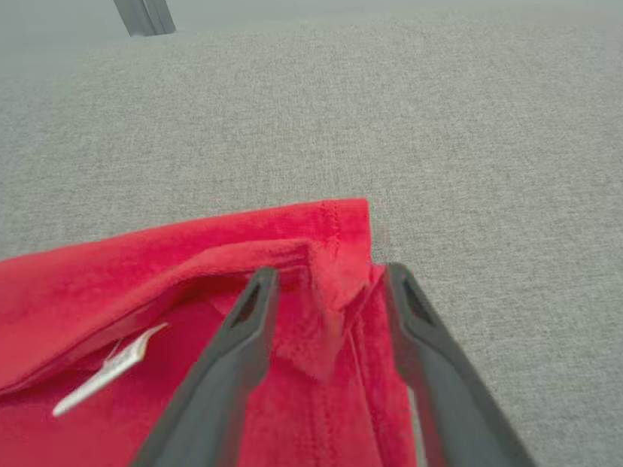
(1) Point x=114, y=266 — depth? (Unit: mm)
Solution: 139
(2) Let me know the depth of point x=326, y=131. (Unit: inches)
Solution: 8.2
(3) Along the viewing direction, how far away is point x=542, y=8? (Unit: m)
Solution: 0.306
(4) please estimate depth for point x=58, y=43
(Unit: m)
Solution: 0.581
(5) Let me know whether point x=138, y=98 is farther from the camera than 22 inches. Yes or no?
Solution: No.
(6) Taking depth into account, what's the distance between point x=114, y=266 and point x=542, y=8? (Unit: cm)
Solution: 37.3
